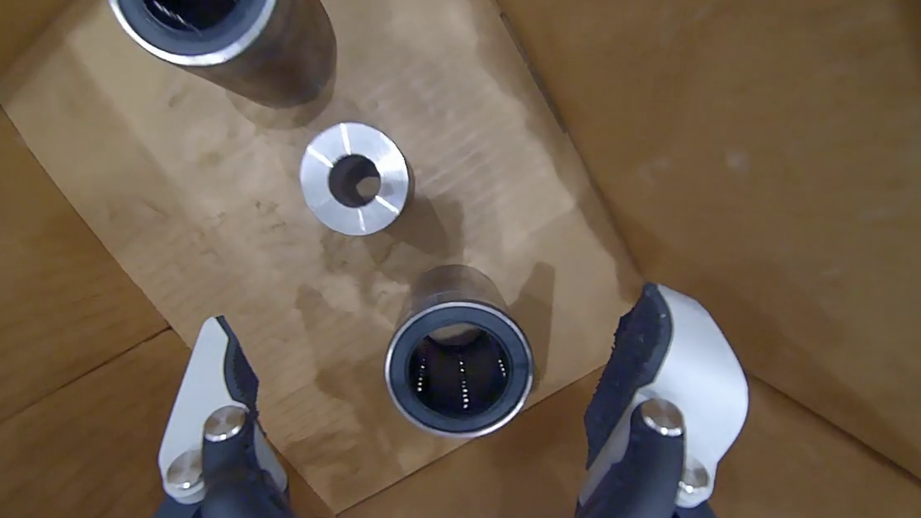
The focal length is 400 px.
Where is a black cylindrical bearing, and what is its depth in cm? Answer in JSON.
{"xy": [460, 365], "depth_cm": 17.8}
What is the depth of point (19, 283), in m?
0.14
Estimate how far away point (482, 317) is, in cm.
13.1
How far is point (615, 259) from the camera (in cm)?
19.2
